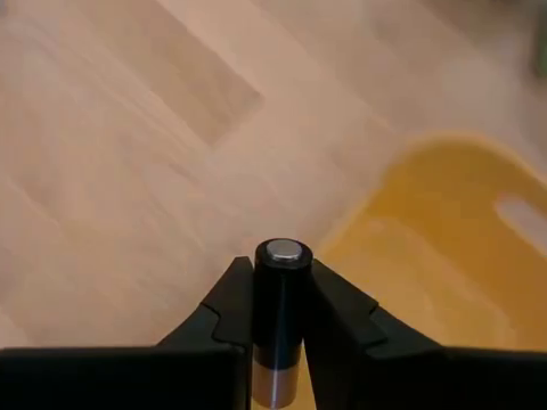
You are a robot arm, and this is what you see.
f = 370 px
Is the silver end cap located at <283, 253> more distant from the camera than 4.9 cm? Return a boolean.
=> true
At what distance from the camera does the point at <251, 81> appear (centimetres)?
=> 23.4 cm
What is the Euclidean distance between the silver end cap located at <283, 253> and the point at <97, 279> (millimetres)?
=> 140 mm
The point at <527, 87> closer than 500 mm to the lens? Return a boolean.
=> true
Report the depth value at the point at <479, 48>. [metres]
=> 0.271 m
